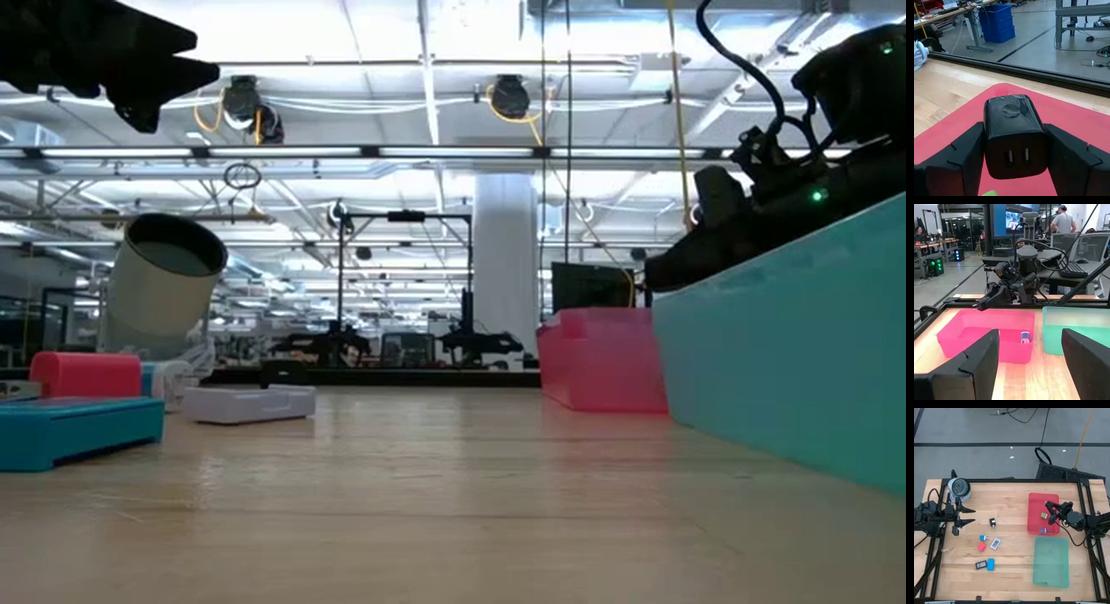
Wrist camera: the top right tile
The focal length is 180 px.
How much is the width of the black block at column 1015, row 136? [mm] 28 millimetres
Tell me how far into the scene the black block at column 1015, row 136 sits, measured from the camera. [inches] 3.3 inches
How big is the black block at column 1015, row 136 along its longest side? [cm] 4.8 centimetres
